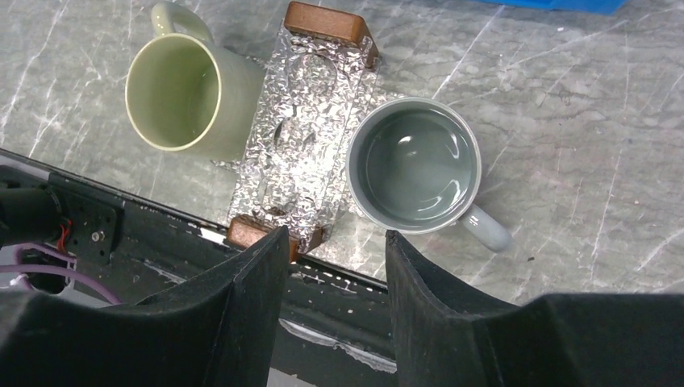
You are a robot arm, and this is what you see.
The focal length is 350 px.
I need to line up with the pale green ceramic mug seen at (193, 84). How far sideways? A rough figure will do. 0.15 m to the left
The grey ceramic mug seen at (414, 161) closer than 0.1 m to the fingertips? No
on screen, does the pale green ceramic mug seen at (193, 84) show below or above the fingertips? Above
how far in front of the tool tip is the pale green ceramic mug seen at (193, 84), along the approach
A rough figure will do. 0.22 m
